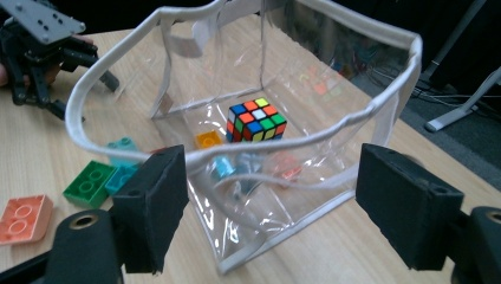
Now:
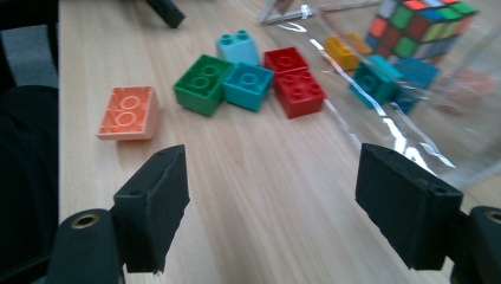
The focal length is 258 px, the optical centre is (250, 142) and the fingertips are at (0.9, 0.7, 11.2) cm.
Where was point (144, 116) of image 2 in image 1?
[34, 222]
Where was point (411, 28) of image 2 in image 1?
[245, 134]
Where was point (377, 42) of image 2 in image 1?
[231, 137]
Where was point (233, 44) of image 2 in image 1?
[118, 149]
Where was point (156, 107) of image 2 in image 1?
[49, 208]
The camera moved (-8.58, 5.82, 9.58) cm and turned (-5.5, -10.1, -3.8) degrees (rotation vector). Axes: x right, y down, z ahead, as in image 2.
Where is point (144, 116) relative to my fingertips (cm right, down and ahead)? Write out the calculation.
Same point in image 1: (34, 222)
Lens distortion: small
Corrected for the turn = (34, 222) rotated by (5.5, 10.1, 3.8) degrees = (102, 177)
Parallax in y = 177 - 116 = 61 px
Pixels from centre = 177 - 142 = 35 px
Depth = (focal length · move down - pixels from centre · move ahead) / parallax = (258 · 5.82 - 35 · 9.58) / 61 = (1501.56 - 335.3) / 61 = 1166.26 / 61 = 19.1 cm
Right of the camera = (x - centre x) · depth / focal length = (144 - 250) · 19.1 / 258 = -7.8 cm
Down from the camera = (y - centre y) · depth / focal length = (116 - 142) · 19.1 / 258 = -1.9 cm
Offset = (right, down, depth) - fingertips = (-7.8, -1.9, 19.1) - (0.9, 0.7, 11.2) = (-8.7, -2.6, 7.9) cm
Is that point where the fingertips would close? no
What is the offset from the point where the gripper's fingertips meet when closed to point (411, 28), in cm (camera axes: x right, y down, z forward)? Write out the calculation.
Same point in image 1: (245, 134)
Lens distortion: small
Corrected for the turn = (245, 134) rotated by (5.5, 10.1, 3.8) degrees = (292, 110)
Parallax in x = 292 - 411 = -119 px
Pixels from centre = 292 - 250 = 42 px
Depth = (focal length · move right - pixels from centre · move ahead) / parallax = (258 · (-8.58) - 42 · 9.58) / (-119) = (-2213.64 - 402.36) / (-119) = -2616 / (-119) = 22.0 cm
Right of the camera ≈ 14.0 cm
Down from the camera ≈ -9.7 cm
Offset = (right, down, depth) - fingertips = (14.0, -9.7, 22.0) - (0.9, 0.7, 11.2) = (13.1, -10.4, 10.8) cm
Is that point where the fingertips would close? no
